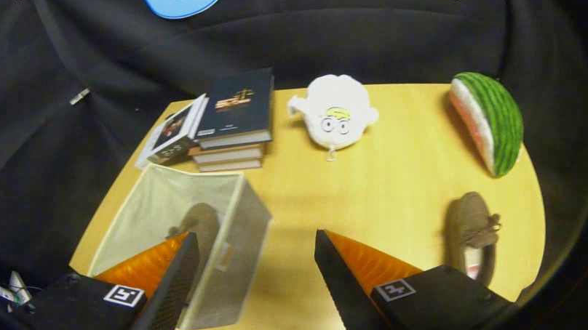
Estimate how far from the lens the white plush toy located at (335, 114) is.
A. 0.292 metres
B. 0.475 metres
B. 0.475 metres
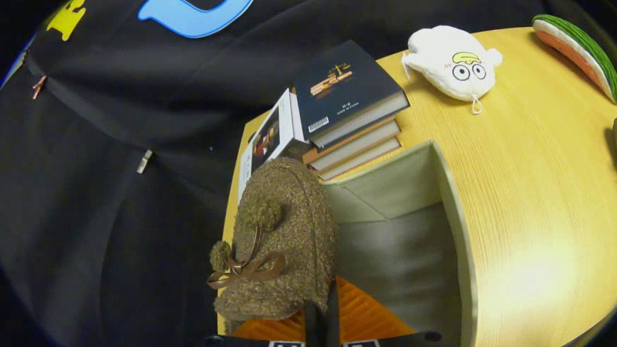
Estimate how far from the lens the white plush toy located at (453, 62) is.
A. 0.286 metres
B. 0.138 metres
A. 0.286 metres
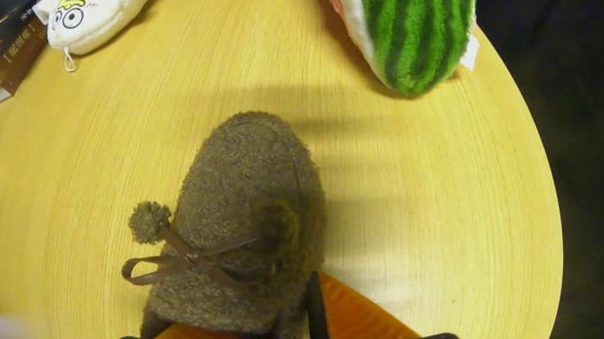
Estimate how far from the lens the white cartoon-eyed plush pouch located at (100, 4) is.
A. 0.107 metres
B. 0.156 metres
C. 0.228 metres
C. 0.228 metres
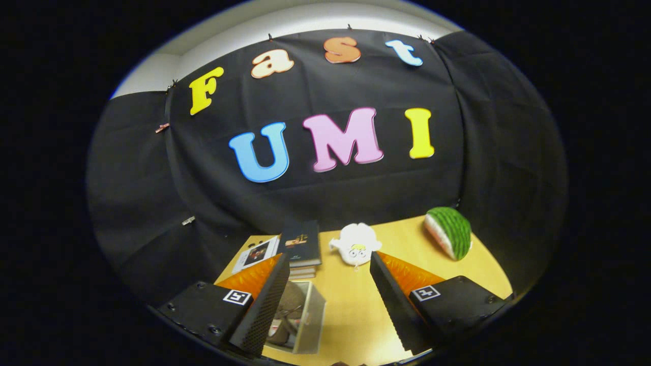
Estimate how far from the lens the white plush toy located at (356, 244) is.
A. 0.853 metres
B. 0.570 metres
B. 0.570 metres
